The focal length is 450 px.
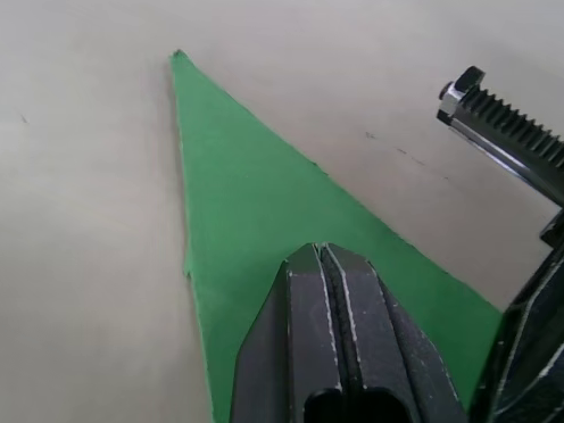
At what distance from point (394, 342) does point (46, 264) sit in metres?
0.077

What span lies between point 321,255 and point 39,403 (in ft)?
0.198

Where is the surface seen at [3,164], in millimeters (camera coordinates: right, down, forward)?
(-67, -11, 108)

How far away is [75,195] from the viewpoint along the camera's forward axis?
10.8 cm

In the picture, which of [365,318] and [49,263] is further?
[49,263]

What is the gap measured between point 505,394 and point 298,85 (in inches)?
4.24

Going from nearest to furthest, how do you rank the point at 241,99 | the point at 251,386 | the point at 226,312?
the point at 251,386 → the point at 226,312 → the point at 241,99

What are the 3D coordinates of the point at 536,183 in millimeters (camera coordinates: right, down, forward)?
(66, -7, 115)

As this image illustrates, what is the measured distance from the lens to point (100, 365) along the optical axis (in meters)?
0.089

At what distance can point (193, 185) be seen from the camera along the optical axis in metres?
0.113

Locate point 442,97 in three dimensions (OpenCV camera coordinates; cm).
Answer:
(4.5, -3.2, 12.7)

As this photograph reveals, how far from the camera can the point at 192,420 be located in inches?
3.44

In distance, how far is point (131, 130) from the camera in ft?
0.399

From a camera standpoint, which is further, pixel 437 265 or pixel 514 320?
pixel 437 265

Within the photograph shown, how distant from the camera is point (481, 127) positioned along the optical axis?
121 mm

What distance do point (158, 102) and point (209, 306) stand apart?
0.206 feet

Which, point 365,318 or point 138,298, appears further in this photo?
point 138,298

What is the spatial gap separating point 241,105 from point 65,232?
6.0 cm

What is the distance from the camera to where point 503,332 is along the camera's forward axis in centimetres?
8.1

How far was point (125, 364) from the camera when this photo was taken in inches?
3.55

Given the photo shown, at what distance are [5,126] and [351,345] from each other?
0.104 meters

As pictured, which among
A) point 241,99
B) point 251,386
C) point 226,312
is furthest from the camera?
point 241,99

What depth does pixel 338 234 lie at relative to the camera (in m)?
0.112
